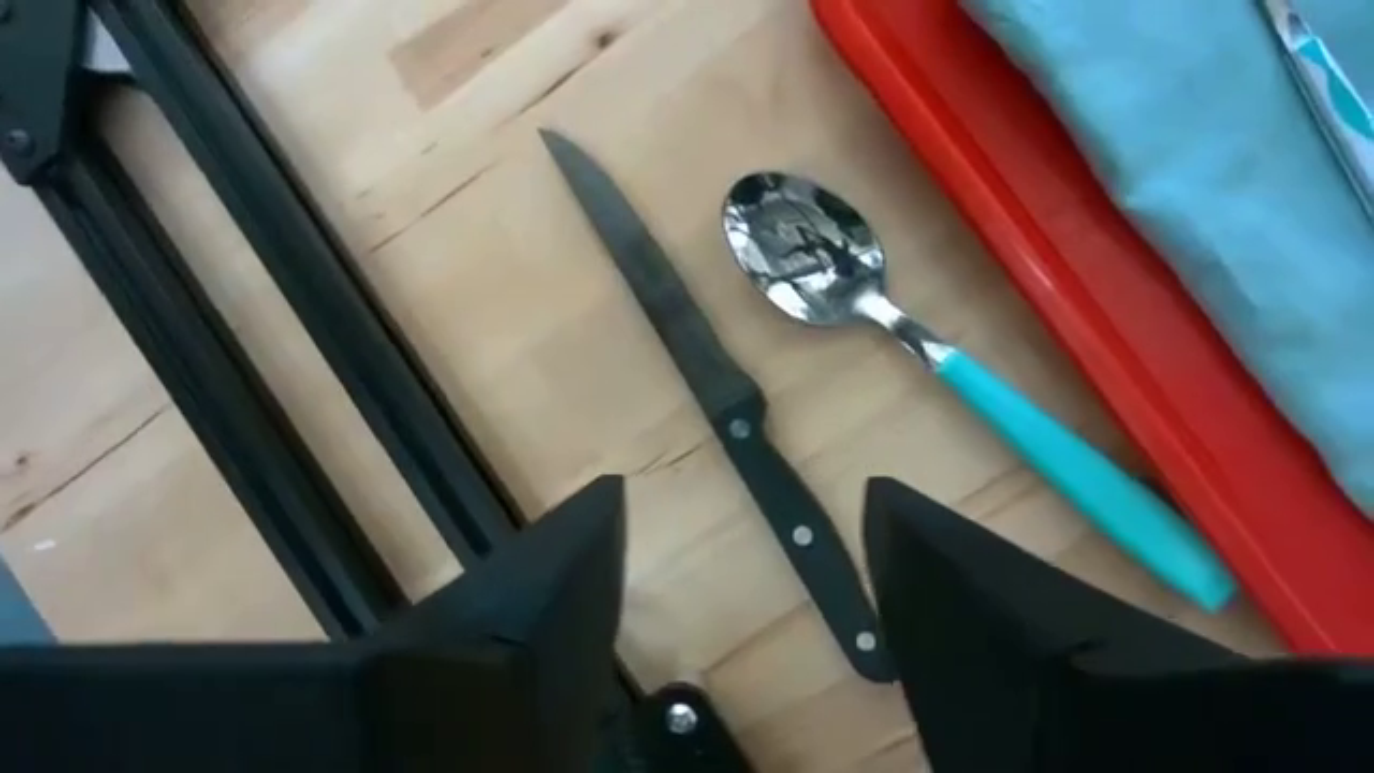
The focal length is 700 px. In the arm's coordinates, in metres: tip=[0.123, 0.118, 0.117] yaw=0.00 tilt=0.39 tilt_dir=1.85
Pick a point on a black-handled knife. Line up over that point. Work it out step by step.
Black-handled knife: pixel (718, 409)
Where the gripper would land: (765, 458)
Offset right in the picture ≈ -0.016 m
Offset up in the picture ≈ 0.017 m
Picture right, in the arm's axes = (cos(yaw), sin(yaw)) = (cos(0.00), sin(0.00)) = (1.000, 0.000)
Picture up, in the arm's axes = (-sin(yaw), cos(yaw)) = (0.000, 1.000)
Move = offset right × picture right + offset up × picture up = -0.016 × (1.000, 0.000) + 0.017 × (0.000, 1.000) = (-0.016, 0.017) m
New position = tip + move = (0.123, 0.118) + (-0.016, 0.017) = (0.107, 0.135) m
Distance to move = √((-0.016)² + 0.017²) = 0.023 m
Lined up before moving (within 0.02 m)? 0.023 ≥ 0.02, so no
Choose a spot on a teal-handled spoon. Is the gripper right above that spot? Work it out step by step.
Teal-handled spoon: pixel (945, 363)
Where the gripper would land: (765, 458)
Offset right in the picture ≈ 0.056 m
Offset up in the picture ≈ 0.030 m
Picture right, in the arm's axes = (cos(yaw), sin(yaw)) = (cos(0.00), sin(0.00)) = (1.000, 0.000)
Picture up, in the arm's axes = (-sin(yaw), cos(yaw)) = (0.000, 1.000)
Move = offset right × picture right + offset up × picture up = 0.056 × (1.000, 0.000) + 0.030 × (0.000, 1.000) = (0.056, 0.030) m
New position = tip + move = (0.123, 0.118) + (0.056, 0.030) = (0.179, 0.148) m
Distance to move = √(0.056² + 0.030²) = 0.064 m
Lined up (within 0.02 m)? 0.064 ≥ 0.02, so no
